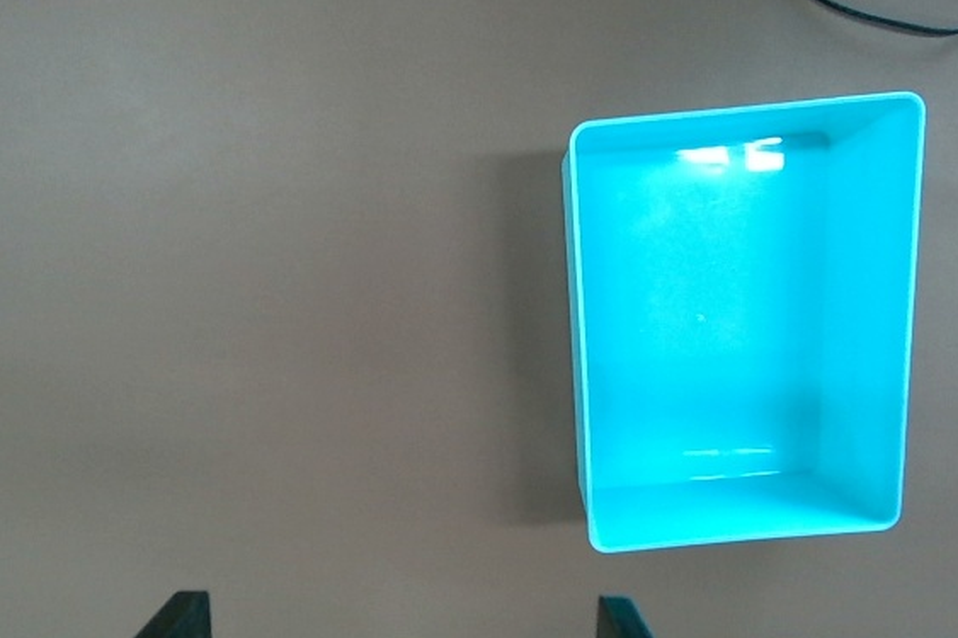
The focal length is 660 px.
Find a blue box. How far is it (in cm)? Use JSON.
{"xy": [742, 240], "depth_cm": 55.9}
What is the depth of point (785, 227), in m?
0.556
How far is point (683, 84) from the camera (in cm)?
53.4
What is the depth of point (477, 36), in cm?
52.7
